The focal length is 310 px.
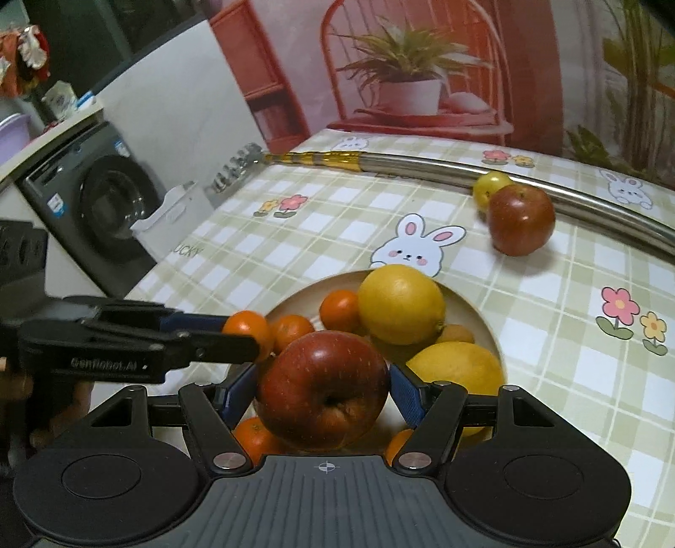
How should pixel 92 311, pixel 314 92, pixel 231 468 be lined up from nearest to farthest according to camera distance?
pixel 231 468
pixel 92 311
pixel 314 92

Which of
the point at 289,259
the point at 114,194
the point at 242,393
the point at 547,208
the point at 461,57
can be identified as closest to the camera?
the point at 242,393

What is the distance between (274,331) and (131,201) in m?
1.439

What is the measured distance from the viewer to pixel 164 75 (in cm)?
99.2

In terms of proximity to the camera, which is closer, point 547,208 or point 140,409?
point 140,409

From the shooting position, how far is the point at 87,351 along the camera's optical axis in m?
0.113

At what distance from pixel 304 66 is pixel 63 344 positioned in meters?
0.797

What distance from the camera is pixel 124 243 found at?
1.107 metres

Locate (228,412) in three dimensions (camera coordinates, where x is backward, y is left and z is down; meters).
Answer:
(-0.099, 0.033, 0.041)

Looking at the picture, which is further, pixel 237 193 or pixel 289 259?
pixel 237 193

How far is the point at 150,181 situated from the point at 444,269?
58.80 inches

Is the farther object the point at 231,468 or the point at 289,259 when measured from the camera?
the point at 289,259

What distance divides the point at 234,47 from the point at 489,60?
2.173ft

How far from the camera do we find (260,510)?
43mm

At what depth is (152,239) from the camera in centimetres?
107.4

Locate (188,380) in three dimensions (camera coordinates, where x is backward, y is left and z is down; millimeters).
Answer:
(-282, 133, 84)

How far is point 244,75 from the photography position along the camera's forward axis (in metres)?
0.732

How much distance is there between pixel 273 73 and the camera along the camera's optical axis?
690mm

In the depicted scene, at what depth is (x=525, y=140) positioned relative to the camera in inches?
19.74

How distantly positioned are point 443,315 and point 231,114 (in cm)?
130.4

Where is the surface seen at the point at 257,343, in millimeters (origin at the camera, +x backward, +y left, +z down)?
(-199, 43, 32)

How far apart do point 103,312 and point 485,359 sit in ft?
0.790

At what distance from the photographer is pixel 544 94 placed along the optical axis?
1.304 ft
